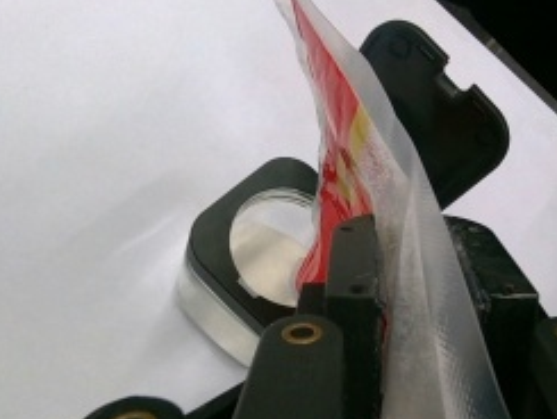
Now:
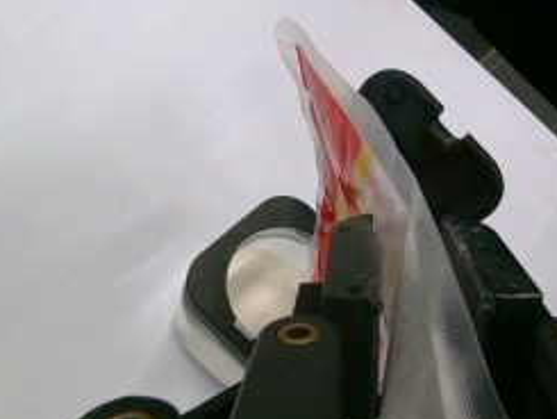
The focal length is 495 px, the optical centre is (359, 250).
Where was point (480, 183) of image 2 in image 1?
[486, 135]
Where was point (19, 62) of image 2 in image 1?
[17, 29]
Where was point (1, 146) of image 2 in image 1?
[0, 113]
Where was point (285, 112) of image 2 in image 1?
[286, 85]
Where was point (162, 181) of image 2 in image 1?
[163, 150]
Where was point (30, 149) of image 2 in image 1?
[30, 116]
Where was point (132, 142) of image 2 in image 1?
[133, 111]
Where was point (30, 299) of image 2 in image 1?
[31, 264]
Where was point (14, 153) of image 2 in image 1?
[14, 120]
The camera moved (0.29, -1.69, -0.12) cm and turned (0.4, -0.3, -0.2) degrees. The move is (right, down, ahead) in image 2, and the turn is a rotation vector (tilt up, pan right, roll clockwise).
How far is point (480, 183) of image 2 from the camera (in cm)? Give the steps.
Match in image 1: (486, 135)
Lens distortion: small
Without the rotation = (486, 135) rotated by (-0.4, 0.3, 0.2) degrees = (489, 139)
Parallax in y = 139 - 183 = -44 px
Pixels from centre = 139 - 250 = -111 px
Depth = (focal length × move down - pixels from centre × move ahead) / parallax = (495 × (-1.69) - (-111) × (-0.12)) / (-44) = (-836.55 - 13.32) / (-44) = -849.87 / (-44) = 19.3 cm
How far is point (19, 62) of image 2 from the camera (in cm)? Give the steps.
Match in image 1: (17, 29)
Lens distortion: small
Without the rotation = (17, 29) rotated by (-0.4, 0.3, 0.2) degrees = (23, 33)
Parallax in y = 33 - 62 = -29 px
Pixels from centre = 33 - 250 = -217 px
Depth = (focal length × move down - pixels from centre × move ahead) / parallax = (495 × (-1.69) - (-217) × (-0.12)) / (-29) = (-836.55 - 26.04) / (-29) = -862.59 / (-29) = 29.7 cm
